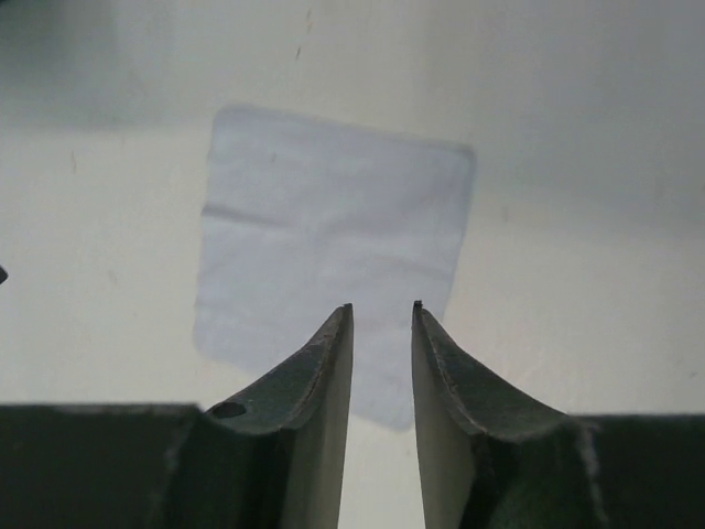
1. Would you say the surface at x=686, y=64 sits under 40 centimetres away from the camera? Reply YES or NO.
YES
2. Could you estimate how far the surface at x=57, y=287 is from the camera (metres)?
The surface at x=57, y=287 sits about 0.311 metres away.
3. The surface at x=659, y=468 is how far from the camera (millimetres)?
Maybe 29 millimetres.
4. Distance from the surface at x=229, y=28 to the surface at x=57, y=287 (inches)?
7.7 inches
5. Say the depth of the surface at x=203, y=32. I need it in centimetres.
Depth: 23.7 centimetres.
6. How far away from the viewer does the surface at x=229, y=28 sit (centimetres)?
About 23.1 centimetres from the camera.
